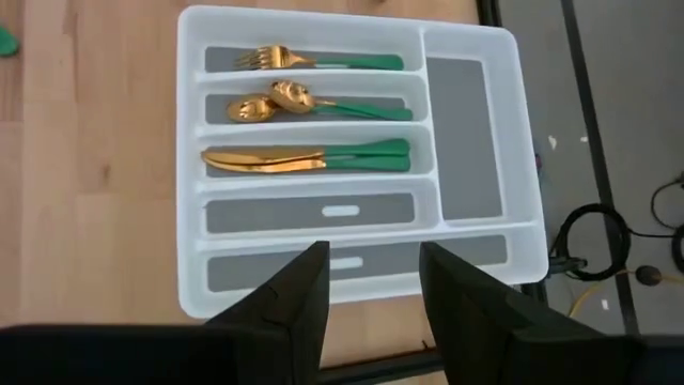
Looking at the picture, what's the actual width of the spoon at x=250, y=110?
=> 3.1 centimeters
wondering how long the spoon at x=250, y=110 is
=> 5.6 centimeters
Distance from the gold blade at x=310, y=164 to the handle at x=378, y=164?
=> 7.8 centimeters
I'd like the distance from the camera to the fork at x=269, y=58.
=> 37.7 centimeters
